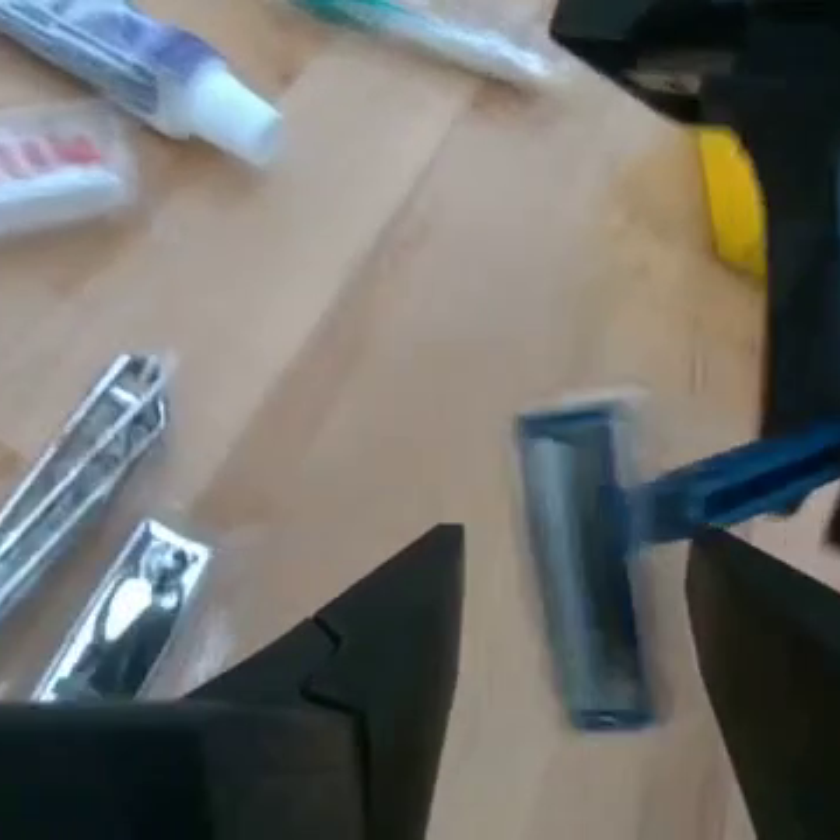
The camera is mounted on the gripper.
* **pre-approach TCP alignment for the white toothpaste tube seen at (134,57):** Left 10.4cm, up 7.5cm
* **tool tip to the white toothpaste tube seen at (134,57) along axis:** 10.6cm
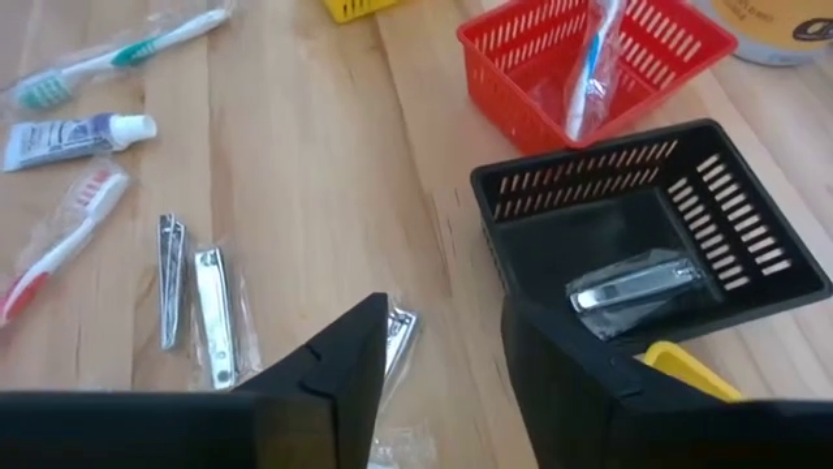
* **pre-approach TCP alignment for the toothpaste tube seen at (59,141):** Left 24.5cm, up 1.7cm
* **tool tip to the toothpaste tube seen at (59,141) along axis:** 18.7cm
